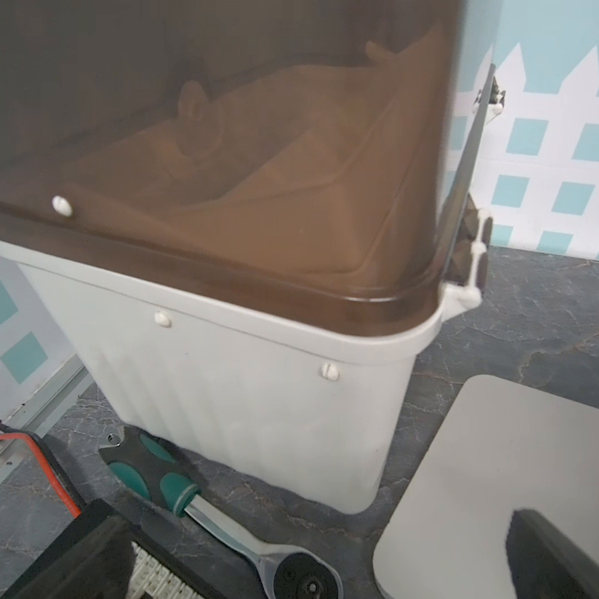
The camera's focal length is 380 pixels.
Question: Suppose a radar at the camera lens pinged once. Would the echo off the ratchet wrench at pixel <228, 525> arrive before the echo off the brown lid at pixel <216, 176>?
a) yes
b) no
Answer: b

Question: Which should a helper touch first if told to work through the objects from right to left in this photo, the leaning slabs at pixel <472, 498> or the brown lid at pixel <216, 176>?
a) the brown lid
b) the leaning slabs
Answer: b

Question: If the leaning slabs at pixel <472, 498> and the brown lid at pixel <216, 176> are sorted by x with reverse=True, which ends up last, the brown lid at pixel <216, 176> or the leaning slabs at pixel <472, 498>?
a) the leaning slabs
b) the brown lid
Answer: b

